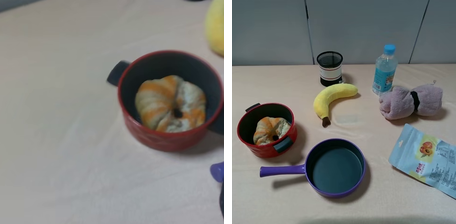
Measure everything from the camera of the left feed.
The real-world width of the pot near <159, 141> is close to 151 millimetres.
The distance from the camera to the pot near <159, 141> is 365 millimetres.
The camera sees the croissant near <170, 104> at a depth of 404 millimetres.
